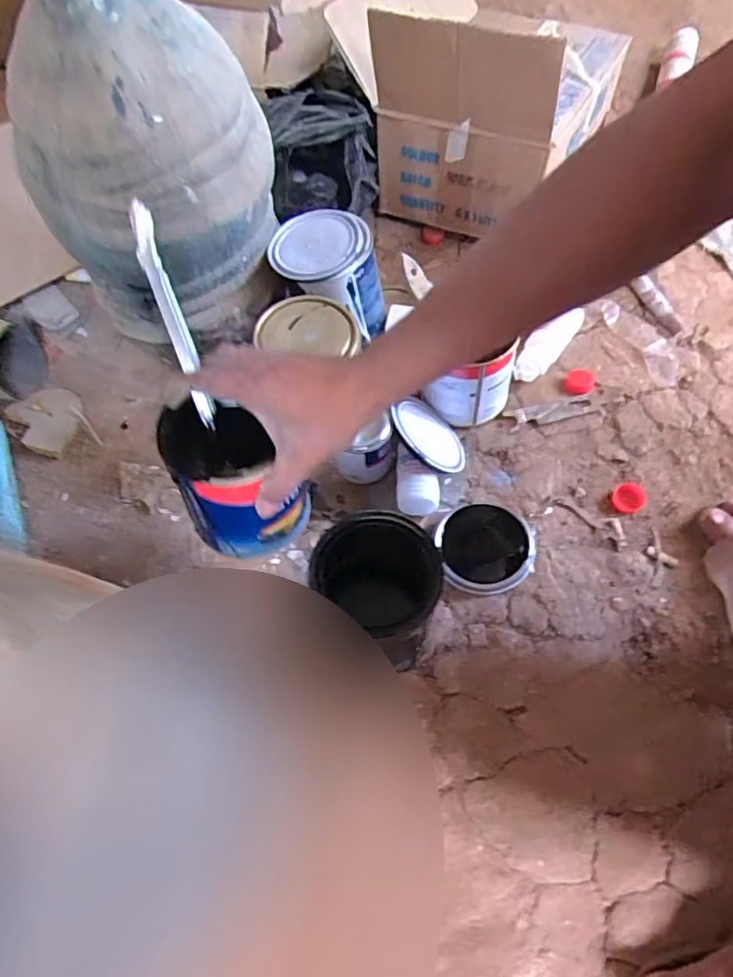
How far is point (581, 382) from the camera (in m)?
0.67
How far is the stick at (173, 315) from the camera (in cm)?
43.7
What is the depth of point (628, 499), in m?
0.61
